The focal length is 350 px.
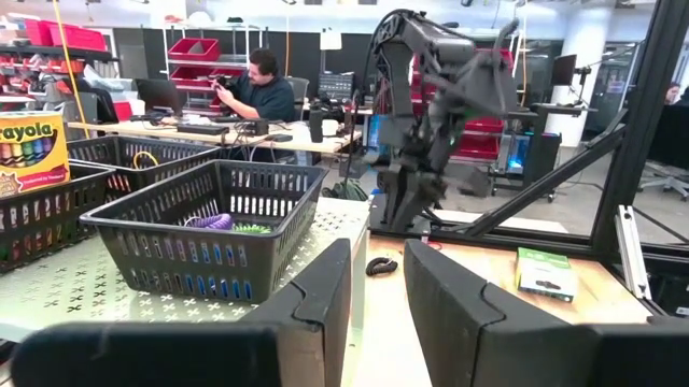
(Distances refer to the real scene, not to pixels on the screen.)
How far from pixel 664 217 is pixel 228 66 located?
5177 millimetres

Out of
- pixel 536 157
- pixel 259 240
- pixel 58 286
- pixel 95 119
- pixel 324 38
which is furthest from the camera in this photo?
pixel 324 38

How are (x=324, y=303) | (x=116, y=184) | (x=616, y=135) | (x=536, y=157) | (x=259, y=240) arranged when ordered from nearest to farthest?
(x=324, y=303) < (x=259, y=240) < (x=116, y=184) < (x=616, y=135) < (x=536, y=157)

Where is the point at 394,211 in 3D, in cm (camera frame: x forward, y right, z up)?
(65.3, 8.8, -2.7)

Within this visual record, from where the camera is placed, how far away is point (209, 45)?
15.567ft

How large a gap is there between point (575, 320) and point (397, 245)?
287mm

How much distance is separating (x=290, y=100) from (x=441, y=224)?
7.350 ft

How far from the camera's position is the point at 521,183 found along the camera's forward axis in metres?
3.794

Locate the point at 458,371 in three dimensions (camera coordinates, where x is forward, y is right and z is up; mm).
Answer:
(68, 22, -34)

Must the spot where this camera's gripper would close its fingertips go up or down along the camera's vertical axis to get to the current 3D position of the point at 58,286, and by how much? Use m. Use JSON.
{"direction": "down", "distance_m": 0.037}

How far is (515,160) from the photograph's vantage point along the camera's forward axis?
392.8 cm

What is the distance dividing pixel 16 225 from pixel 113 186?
3.25 inches

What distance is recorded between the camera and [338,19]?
467.2 cm

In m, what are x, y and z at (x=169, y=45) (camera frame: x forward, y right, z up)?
(4.784, -2.463, 2.096)

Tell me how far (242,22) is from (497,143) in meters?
3.679

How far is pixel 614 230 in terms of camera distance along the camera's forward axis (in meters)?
0.587

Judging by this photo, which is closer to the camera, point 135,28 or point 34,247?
point 34,247

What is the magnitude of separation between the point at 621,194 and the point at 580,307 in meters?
0.228

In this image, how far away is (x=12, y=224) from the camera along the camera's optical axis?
0.218 m

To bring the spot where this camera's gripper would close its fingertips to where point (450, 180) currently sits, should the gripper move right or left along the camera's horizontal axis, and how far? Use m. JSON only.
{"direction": "right", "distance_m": 0.124}

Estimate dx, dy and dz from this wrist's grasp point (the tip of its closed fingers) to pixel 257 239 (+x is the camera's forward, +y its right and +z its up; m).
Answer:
(0.067, -0.055, -0.002)

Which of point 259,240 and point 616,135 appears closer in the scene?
point 259,240

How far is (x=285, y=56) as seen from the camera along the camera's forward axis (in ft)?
15.650

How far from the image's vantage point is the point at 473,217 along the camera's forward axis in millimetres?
783

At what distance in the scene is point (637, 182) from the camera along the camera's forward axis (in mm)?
561

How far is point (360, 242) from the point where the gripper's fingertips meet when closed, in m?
0.230
